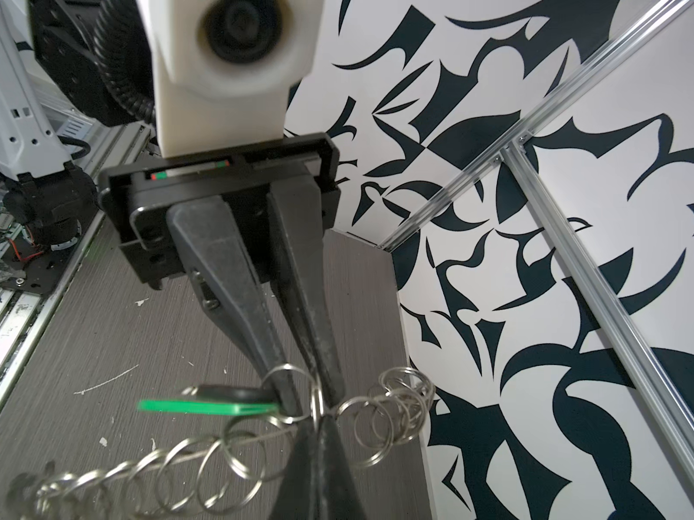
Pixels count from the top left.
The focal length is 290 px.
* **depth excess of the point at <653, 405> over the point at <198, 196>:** 11.9 in.
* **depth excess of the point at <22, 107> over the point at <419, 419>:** 7.3 in.
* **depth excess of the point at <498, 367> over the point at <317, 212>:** 19.1 in.
